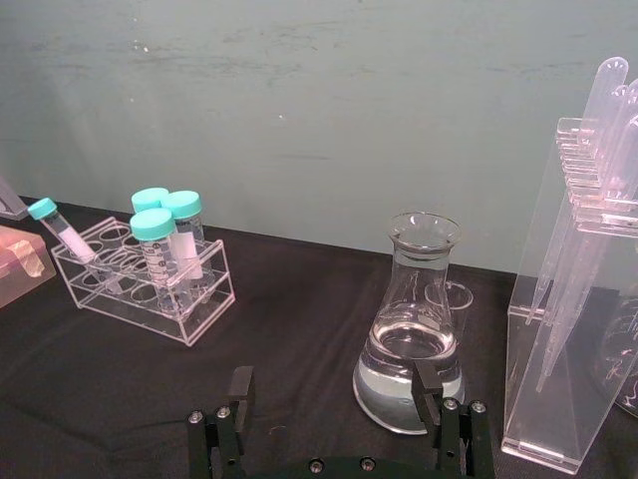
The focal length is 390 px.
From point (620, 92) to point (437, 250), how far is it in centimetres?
13.3

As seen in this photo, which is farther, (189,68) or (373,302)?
(189,68)

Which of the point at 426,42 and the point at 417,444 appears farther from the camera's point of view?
the point at 426,42

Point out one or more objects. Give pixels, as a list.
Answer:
- clear tube rack [141,284]
- conical glass flask [409,340]
- small glass beaker [458,295]
- tall clear acrylic stand [567,300]

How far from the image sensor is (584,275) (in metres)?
0.19

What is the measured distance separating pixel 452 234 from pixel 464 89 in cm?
54.0

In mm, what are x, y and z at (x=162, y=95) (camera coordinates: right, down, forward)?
(-360, -339, 910)

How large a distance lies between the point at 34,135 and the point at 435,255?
1322mm

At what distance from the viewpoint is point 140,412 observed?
0.31 m

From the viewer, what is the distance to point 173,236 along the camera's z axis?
0.35 meters

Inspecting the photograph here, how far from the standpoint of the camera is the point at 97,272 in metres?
0.41

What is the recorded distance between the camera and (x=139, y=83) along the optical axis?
0.92 meters

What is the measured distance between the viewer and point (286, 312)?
1.320 feet

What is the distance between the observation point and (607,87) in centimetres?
23.2

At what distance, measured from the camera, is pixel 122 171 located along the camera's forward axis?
42.98 inches

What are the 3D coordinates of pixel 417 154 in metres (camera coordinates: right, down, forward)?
(0.195, -0.169, 0.768)

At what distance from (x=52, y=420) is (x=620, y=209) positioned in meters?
0.40
